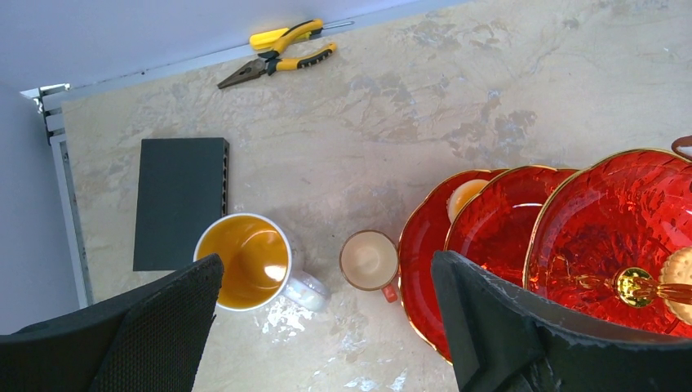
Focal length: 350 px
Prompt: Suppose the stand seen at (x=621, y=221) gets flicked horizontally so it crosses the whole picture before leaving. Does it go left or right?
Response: left

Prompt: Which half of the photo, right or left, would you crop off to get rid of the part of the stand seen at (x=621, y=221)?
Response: right

